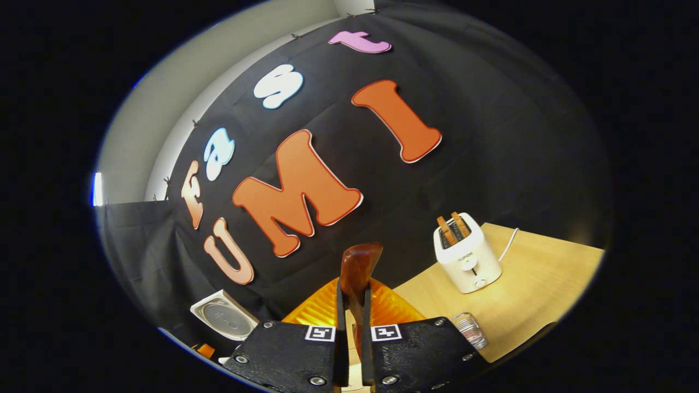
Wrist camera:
I need to know: is the white toaster near (468, 253) nearer the camera than pixel (359, 227) is? Answer yes or no.
yes
I need to know: is pixel (386, 292) nearer the camera than pixel (376, 150) is? Answer yes or no.
yes
I need to know: is pixel (458, 298) nearer the camera than pixel (365, 85) is? Answer yes or no.
yes
